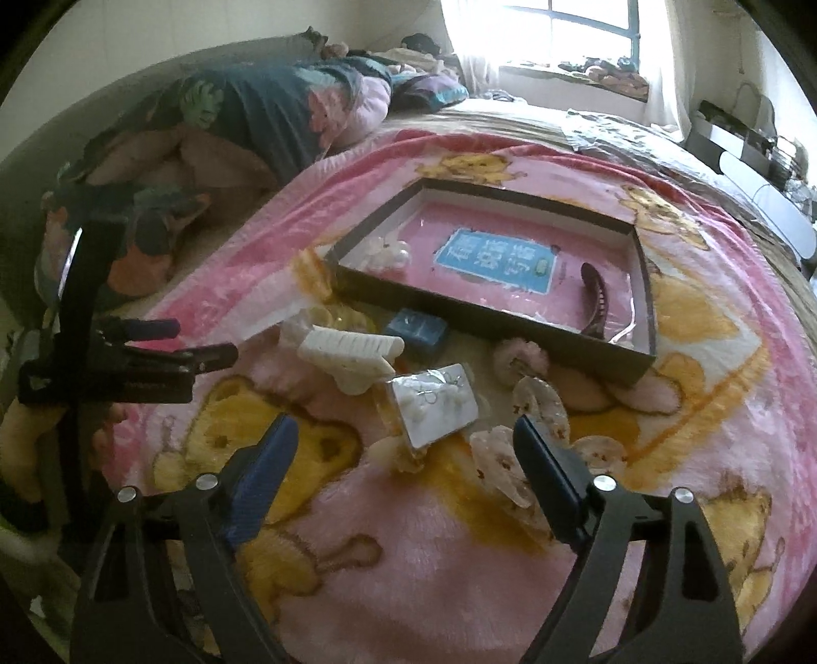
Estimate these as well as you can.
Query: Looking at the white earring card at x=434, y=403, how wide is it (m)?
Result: I'd put it at 0.041 m.
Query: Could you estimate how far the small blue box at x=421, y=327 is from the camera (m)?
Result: It's about 0.234 m away.
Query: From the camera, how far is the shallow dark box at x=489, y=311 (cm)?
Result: About 22.2 cm from the camera.
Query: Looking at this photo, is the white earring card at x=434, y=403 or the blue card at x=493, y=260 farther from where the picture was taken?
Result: The blue card is deeper.
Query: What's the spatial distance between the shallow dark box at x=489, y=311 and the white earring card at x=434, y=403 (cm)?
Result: Roughly 8.4 cm in a straight line.
